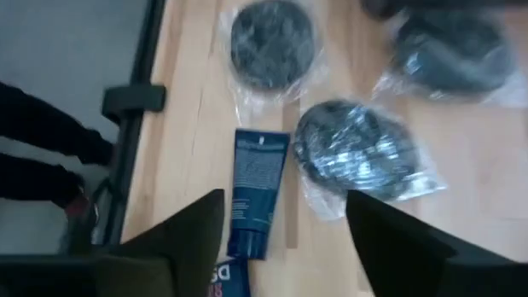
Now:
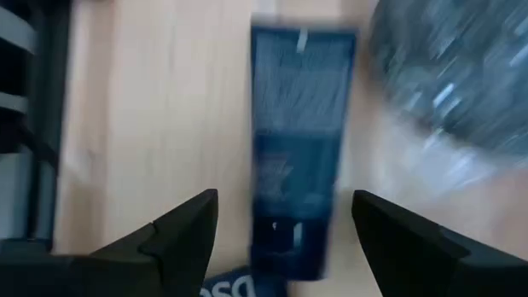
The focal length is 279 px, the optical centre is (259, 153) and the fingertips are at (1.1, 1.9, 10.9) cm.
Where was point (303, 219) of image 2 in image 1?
[253, 230]
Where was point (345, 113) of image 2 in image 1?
[280, 177]
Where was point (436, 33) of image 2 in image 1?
[328, 139]
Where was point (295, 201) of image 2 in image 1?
[250, 222]
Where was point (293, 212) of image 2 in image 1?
[249, 226]
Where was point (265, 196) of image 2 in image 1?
[236, 219]
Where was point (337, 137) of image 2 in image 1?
[276, 190]
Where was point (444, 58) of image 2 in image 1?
[332, 149]
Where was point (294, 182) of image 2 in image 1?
[251, 212]
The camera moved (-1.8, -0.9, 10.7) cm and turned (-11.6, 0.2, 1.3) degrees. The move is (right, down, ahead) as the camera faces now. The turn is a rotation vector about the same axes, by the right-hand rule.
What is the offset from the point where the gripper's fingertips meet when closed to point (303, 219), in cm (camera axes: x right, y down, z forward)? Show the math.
Match in image 1: (253, 230)
Lens distortion: small
Without the rotation = (253, 230) rotated by (11.6, -0.2, -1.3) degrees = (253, 172)
Shift in x = 253 − 303 = -50 px
Pixels from centre = 253 − 259 = -6 px
Depth = (focal length × move right − pixels from centre × move ahead) ÷ shift = (279 × (-1.8) − (-6) × 10.7) ÷ (-50) = (-502.2 − (-64.2)) ÷ (-50) = -438 ÷ (-50) = 8.8 cm
Right of the camera = (x − centre x) × depth ÷ focal length = (303 − 259) × 8.8 ÷ 279 = 1.4 cm
Down from the camera = (y − centre y) × depth ÷ focal length = (219 − 153) × 8.8 ÷ 279 = 2.1 cm
Offset = (right, down, depth) − fingertips = (1.4, 2.1, 8.8) − (1.1, 1.9, 10.9) = (0.3, 0.2, -2.1) cm
Between the fingers? yes
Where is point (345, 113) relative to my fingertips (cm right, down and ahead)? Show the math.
Match in image 1: (280, 177)
Lens distortion: small
Without the rotation = (280, 177) rotated by (11.6, -0.2, -1.3) degrees = (279, 120)
Shift in x = 279 − 345 = -66 px
Pixels from centre = 279 − 259 = 20 px
Depth = (focal length × move right − pixels from centre × move ahead) ÷ shift = (279 × (-1.8) − 20 × 10.7) ÷ (-66) = (-502.2 − 214) ÷ (-66) = -716.2 ÷ (-66) = 10.9 cm
Right of the camera = (x − centre x) × depth ÷ focal length = (345 − 259) × 10.9 ÷ 279 = 3.4 cm
Down from the camera = (y − centre y) × depth ÷ focal length = (113 − 153) × 10.9 ÷ 279 = -1.6 cm
Offset = (right, down, depth) − fingertips = (3.4, -1.6, 10.9) − (1.1, 1.9, 10.9) = (2.3, -3.5, 0.0) cm
Between the fingers? no
